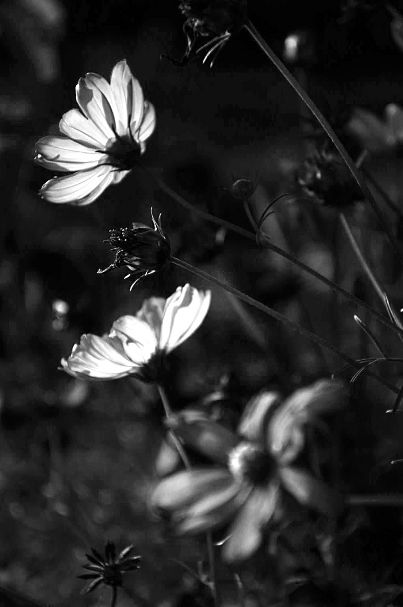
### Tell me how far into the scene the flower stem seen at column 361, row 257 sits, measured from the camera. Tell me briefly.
52.2 cm, roughly.

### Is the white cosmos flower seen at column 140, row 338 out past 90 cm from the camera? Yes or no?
no

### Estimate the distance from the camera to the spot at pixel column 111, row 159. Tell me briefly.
Depth: 49.8 cm.

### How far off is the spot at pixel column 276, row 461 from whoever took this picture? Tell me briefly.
Roughly 52.0 cm from the viewpoint.

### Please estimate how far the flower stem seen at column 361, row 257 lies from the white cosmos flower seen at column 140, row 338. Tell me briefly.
Straight line: 10.1 cm.

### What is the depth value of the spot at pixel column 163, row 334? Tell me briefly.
49.9 cm, roughly.

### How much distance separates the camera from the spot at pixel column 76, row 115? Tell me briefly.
About 49.6 cm from the camera.

